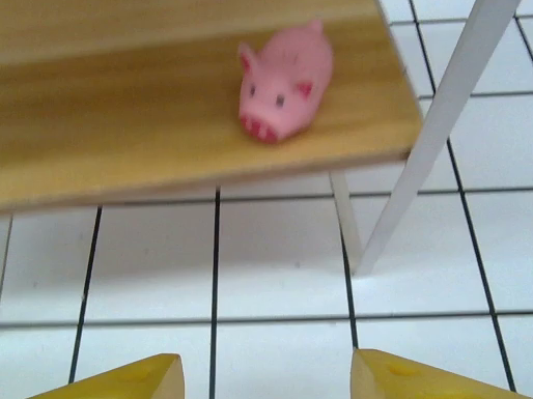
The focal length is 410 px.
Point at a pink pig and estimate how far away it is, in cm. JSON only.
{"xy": [285, 78], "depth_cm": 14.7}
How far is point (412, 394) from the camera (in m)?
0.07
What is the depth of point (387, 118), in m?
0.17
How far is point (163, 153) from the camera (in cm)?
16.7
